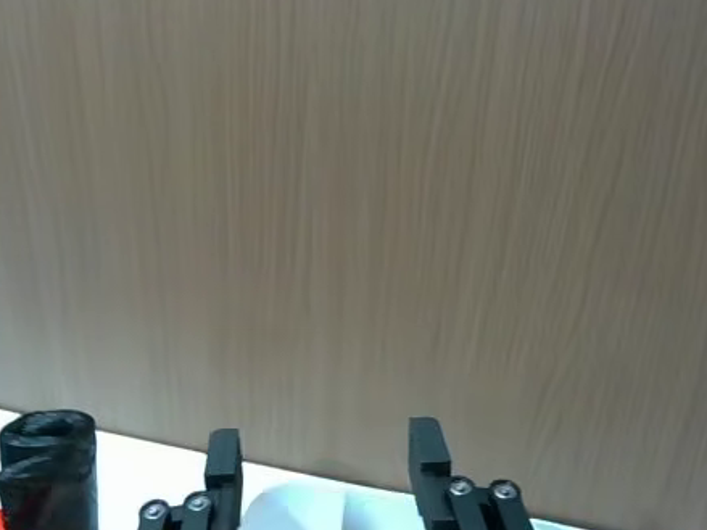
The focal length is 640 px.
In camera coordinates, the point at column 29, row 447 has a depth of 11.8 in.
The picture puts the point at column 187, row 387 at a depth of 20.8 in.
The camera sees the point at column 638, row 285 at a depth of 16.1 in.
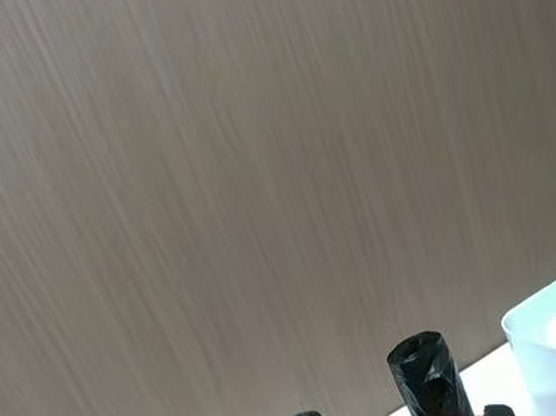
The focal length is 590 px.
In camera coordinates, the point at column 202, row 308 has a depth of 21.2 in.
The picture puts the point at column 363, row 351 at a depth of 23.5 in.
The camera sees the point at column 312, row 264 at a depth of 22.5 in.
